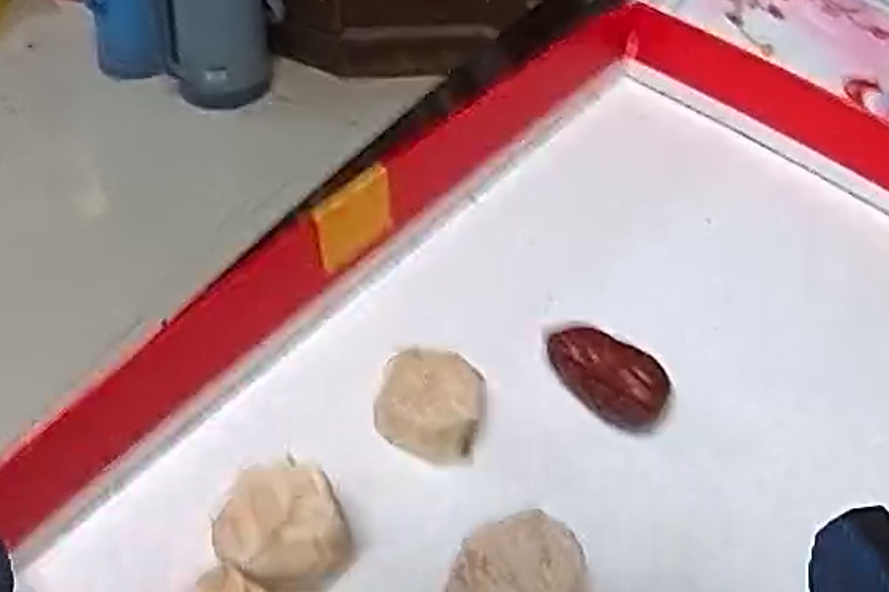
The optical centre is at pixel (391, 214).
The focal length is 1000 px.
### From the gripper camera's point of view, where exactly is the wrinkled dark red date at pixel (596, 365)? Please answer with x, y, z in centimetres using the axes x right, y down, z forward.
4.4, 2.7, 23.3

